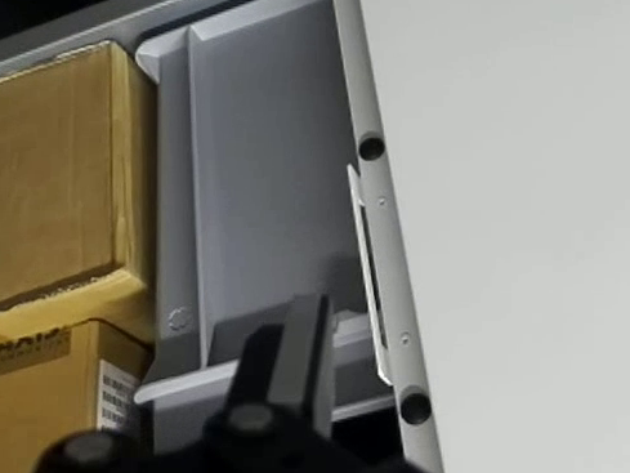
From the camera's viewpoint, the farther of pixel <365, 71> and pixel <162, 223> is pixel <162, 223>.
The grey bin near <266, 169> has a depth from the camera of 56.9 cm.
Of pixel <625, 28> and pixel <209, 304>, nearest the camera position is pixel <625, 28>.
Pixel <366, 128> lies at roughly 47.3 cm from the camera.
Measured in 3D, the distance from the grey bin near <266, 169> to pixel <534, 337> is 24.4 cm.
